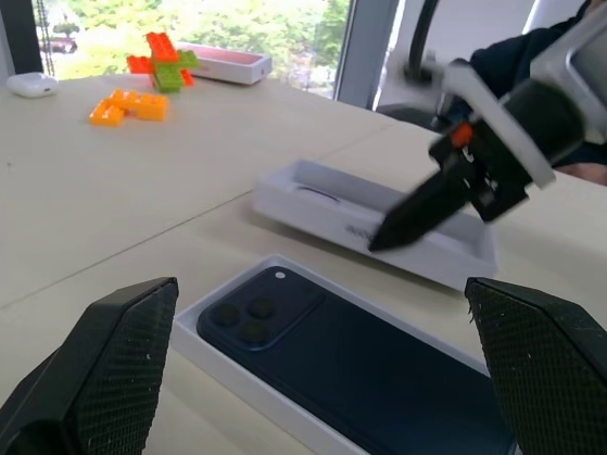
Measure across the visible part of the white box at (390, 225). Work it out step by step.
Real size ≈ 16.4 cm
Opposite edges: (261, 178), (496, 264)
Size in the image = √((496 − 261)² + (264 − 178)²) = 250 px
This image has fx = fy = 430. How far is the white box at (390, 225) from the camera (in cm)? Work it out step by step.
Depth = focal length × real size ÷ size in the image = 430 × 16.4 ÷ 250 = 28.2 cm
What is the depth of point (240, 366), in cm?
20.0
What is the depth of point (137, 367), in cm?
7.6
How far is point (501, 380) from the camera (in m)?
0.087
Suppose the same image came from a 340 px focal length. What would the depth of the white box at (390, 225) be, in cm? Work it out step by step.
Depth = focal length × real size ÷ size in the image = 340 × 16.4 ÷ 250 = 22.3 cm
